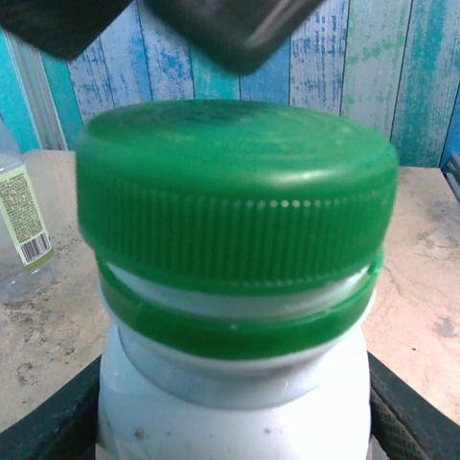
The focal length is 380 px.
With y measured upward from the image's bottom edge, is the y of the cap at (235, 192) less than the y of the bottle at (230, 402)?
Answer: no
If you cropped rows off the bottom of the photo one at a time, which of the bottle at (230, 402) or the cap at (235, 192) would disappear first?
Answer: the bottle
